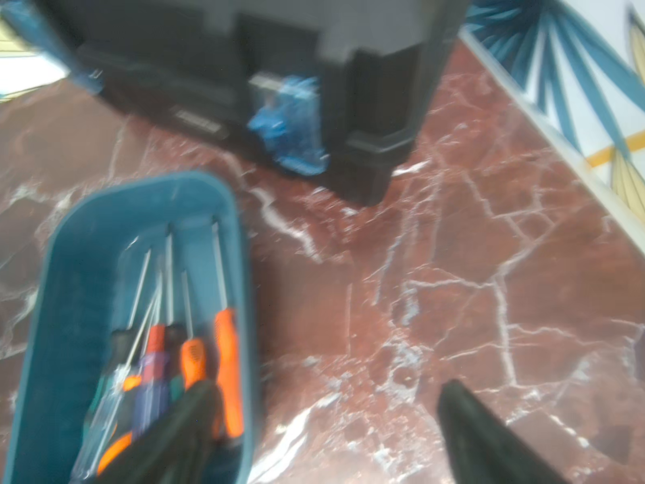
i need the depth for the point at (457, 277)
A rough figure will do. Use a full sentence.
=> The photo places the point at (457, 277) at a depth of 10 in.
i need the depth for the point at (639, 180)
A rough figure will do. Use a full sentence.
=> The photo places the point at (639, 180) at a depth of 11 in.
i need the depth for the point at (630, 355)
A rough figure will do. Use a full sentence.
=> The photo places the point at (630, 355) at a depth of 9 in.
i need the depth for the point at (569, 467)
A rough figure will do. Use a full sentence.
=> The photo places the point at (569, 467) at a depth of 8 in.
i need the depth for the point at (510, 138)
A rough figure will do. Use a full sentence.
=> The photo places the point at (510, 138) at a depth of 12 in.
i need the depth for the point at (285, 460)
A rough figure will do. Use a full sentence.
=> The photo places the point at (285, 460) at a depth of 9 in.
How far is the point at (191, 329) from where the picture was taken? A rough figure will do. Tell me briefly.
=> The depth at the point at (191, 329) is 10 in.
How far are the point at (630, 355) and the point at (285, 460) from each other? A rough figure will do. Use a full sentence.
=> Going straight from the point at (630, 355) to the point at (285, 460) covers 12 in.
